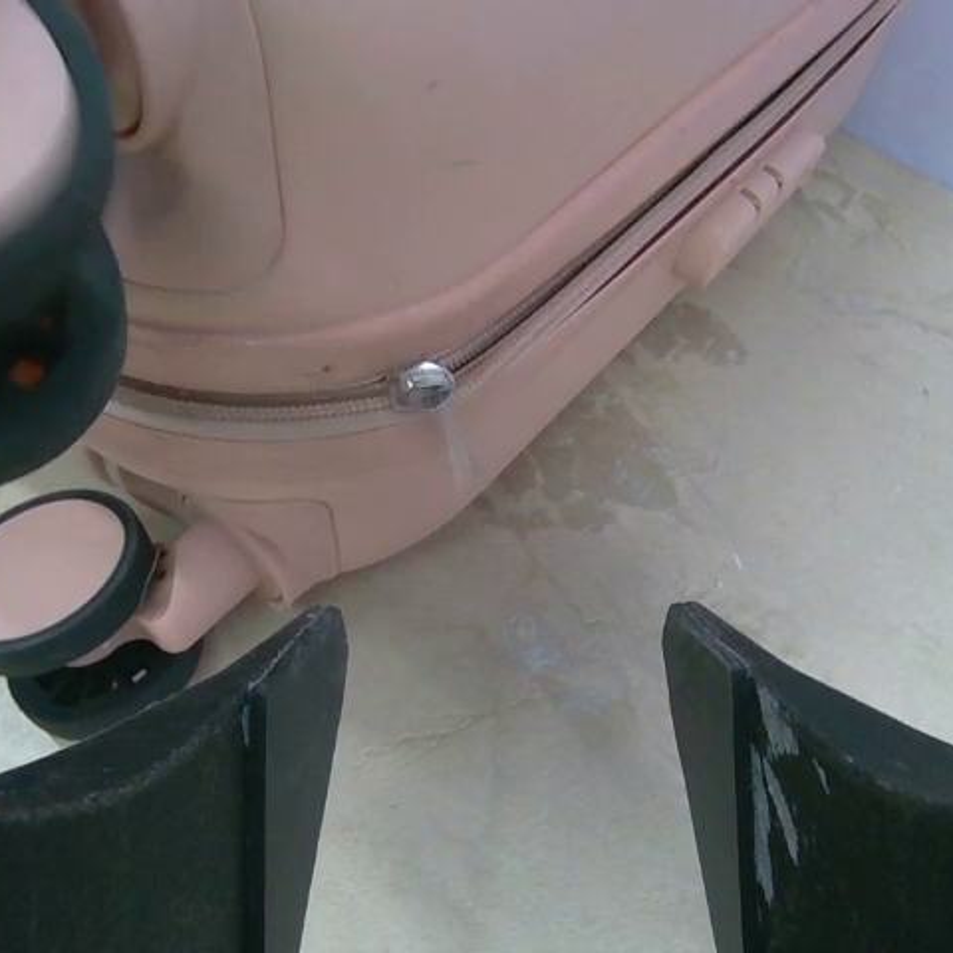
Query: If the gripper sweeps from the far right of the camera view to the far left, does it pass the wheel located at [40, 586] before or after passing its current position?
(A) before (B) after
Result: B
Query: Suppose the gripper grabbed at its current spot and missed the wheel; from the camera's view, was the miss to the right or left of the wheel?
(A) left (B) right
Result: B
